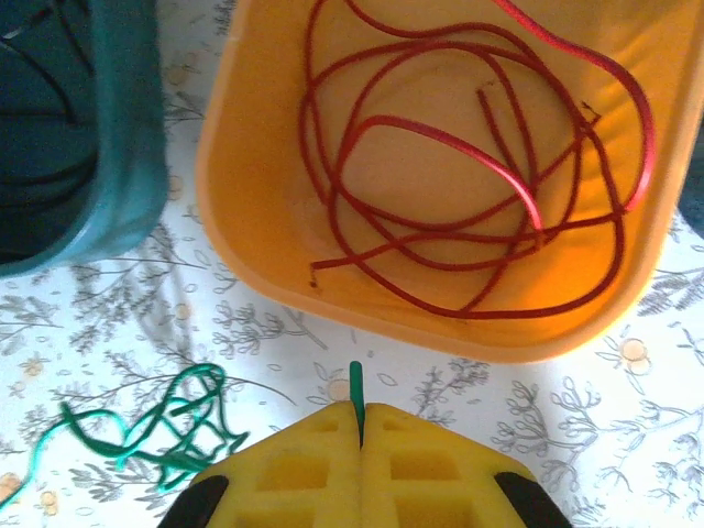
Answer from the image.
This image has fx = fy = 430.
(1) How far away from the viewer does the orange plastic tub at (248, 275) sit? (in centimeters) Don't use digits.
Solution: fifteen centimetres
(2) How far into the scene is the spot at pixel (298, 312), counting from the camera? (in centimeters) Don't use digits.
Solution: twenty-two centimetres
(3) Figure out whether the teal plastic tub at (110, 198) or the spot at pixel (132, 496) is nearer the camera.
Solution: the teal plastic tub at (110, 198)
